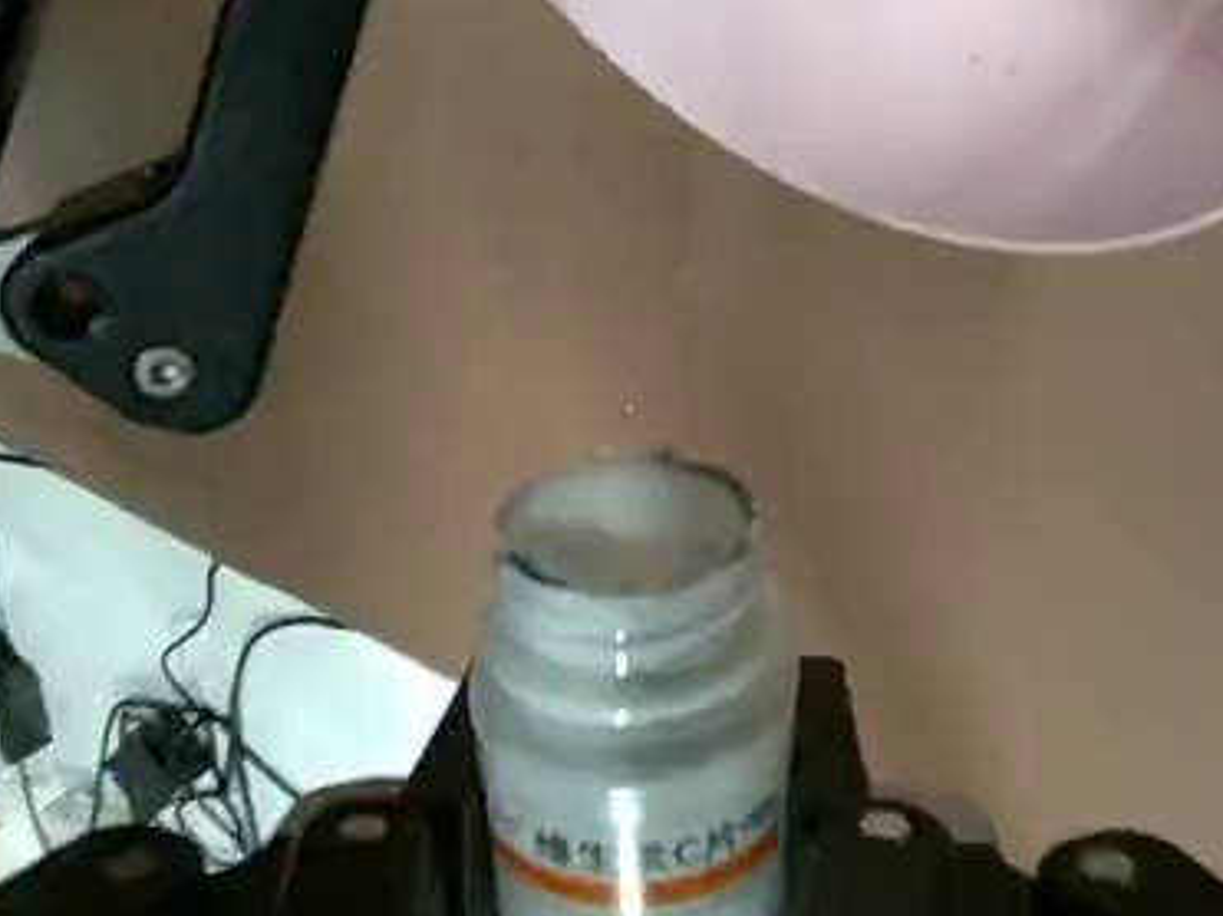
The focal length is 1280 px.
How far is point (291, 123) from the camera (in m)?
0.107
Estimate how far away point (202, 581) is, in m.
0.750
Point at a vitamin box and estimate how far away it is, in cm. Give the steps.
Location: (634, 733)
Edge pixels: (475, 752), (788, 769)
Apparent span = √((788 − 475)² + (769 − 752)²) = 313 px
Real span ≈ 3.1 cm
Distance from the camera = focal length × real span / apparent span = 1280 × 3.1 / 313 = 12.7 cm
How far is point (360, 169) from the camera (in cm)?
52.7
